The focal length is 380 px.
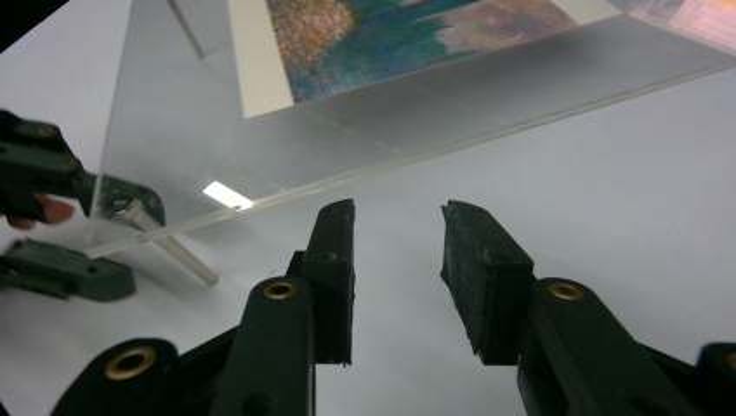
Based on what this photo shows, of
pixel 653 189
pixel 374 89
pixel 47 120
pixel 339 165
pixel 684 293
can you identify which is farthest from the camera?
pixel 47 120

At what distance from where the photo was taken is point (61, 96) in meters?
0.371

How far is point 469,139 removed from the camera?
191mm

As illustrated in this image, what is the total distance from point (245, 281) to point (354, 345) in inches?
2.67

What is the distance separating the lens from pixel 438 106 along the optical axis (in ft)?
0.705

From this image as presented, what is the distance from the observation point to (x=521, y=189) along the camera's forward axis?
0.172 m

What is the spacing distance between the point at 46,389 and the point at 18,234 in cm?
13.3

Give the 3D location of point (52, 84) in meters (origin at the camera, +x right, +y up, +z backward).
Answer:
(-0.329, 0.130, -0.392)

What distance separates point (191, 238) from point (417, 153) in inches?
5.35

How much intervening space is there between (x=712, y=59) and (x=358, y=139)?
0.583 ft

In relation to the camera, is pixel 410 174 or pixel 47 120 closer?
pixel 410 174

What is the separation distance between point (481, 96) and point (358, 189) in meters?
0.087

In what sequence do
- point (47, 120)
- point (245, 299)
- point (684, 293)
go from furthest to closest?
point (47, 120) → point (245, 299) → point (684, 293)

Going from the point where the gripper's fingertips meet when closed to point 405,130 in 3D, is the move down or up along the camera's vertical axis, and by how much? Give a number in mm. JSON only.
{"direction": "up", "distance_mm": 50}

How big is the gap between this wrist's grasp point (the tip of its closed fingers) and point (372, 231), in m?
0.071

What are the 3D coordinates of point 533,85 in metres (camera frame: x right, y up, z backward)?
(0.090, 0.066, -0.203)

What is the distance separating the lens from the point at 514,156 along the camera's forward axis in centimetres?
18.3

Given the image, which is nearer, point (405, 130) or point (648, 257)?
point (648, 257)

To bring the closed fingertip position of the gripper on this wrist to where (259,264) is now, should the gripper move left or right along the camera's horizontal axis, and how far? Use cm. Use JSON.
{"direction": "left", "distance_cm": 6.4}

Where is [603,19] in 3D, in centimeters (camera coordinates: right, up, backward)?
(13.4, 10.7, -21.3)

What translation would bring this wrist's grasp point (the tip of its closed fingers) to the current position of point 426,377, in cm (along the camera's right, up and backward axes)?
(1.3, -5.7, -2.9)

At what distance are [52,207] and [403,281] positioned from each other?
0.188 metres

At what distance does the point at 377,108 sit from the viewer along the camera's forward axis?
0.229 metres

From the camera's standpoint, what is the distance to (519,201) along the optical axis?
169mm

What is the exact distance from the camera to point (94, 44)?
41.9 centimetres

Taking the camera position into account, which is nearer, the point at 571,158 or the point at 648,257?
the point at 648,257

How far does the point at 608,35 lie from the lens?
20.6 cm
